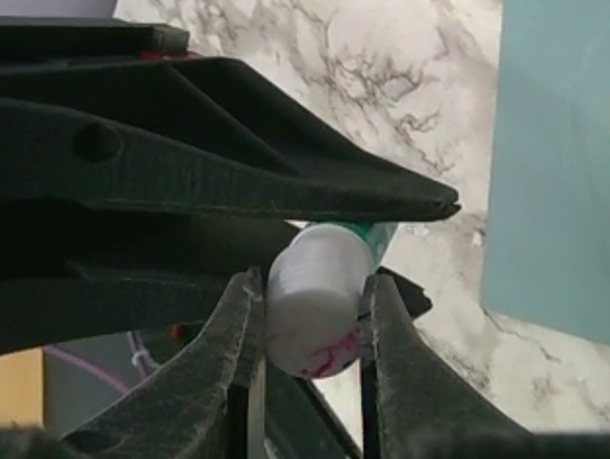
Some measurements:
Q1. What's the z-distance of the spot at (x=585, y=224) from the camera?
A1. About 36.8 cm

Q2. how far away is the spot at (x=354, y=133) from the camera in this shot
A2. About 49.8 cm

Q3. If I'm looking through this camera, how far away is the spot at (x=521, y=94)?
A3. About 39.2 cm

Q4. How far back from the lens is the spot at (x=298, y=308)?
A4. About 13.6 cm

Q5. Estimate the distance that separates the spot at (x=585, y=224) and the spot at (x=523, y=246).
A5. About 4.0 cm

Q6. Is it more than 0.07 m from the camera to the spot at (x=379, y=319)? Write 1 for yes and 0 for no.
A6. 1

